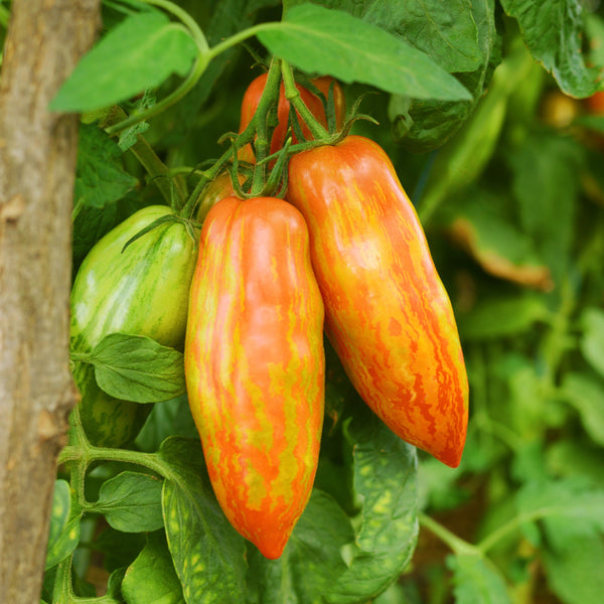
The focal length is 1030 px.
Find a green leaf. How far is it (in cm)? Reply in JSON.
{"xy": [356, 52], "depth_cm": 29.4}
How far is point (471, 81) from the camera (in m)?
0.382
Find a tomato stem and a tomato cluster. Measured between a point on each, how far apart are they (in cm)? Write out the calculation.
Tomato stem: pixel (264, 126), depth ≈ 34.8 cm
Tomato cluster: pixel (290, 310), depth ≈ 32.0 cm
Difference across the image ≈ 6.3 cm
Depth difference = 34.8 − 32.0 = 2.8 cm
Straight-line distance = √(difference across the image² + depth difference²) = √(6.3² + 2.8²) = 6.9 cm
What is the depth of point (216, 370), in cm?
31.7
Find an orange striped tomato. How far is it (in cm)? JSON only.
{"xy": [258, 363], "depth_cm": 31.5}
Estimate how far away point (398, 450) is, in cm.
40.4
